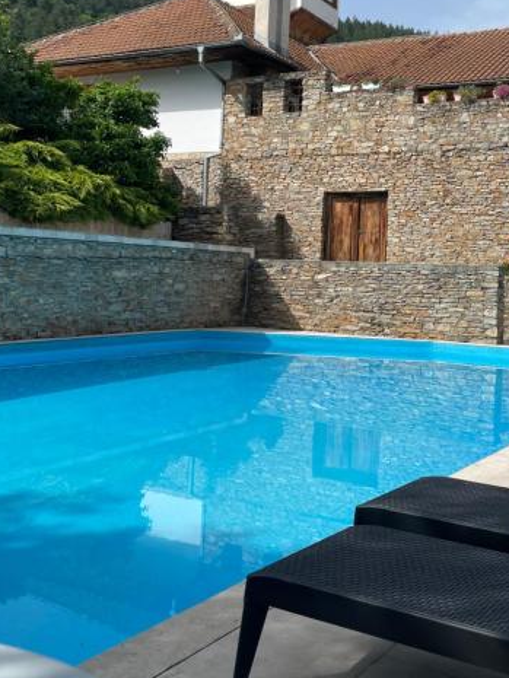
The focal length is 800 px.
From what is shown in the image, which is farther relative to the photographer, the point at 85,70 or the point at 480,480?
the point at 85,70

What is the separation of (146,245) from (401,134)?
6.66 metres

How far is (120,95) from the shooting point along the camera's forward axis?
17931 mm

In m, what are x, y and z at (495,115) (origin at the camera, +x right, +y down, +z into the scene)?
(5.16, -4.77, 16.68)

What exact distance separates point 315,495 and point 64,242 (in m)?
9.10

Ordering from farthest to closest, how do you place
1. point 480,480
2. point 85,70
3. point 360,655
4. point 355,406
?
point 85,70
point 355,406
point 480,480
point 360,655

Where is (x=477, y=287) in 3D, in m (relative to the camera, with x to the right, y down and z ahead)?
(4.43, -1.01, 15.79)

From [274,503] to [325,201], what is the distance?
14.3 metres

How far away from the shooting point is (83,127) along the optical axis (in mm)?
17407

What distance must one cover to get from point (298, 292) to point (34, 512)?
12.8 meters

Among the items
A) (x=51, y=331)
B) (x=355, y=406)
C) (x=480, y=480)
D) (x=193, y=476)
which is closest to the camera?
(x=480, y=480)

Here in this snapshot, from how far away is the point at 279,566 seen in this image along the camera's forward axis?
2.58 metres

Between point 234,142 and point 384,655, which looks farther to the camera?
point 234,142

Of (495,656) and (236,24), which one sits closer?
(495,656)

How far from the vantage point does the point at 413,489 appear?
3.57 m

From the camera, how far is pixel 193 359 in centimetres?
1396

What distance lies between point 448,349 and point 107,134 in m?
8.62

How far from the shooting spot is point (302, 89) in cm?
1917

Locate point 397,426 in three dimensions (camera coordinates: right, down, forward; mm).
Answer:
(1499, 908, 8493)

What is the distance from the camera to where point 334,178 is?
18.9 m

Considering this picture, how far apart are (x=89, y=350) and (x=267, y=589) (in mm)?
11359

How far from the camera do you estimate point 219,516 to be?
5304 mm

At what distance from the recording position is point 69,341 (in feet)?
43.5
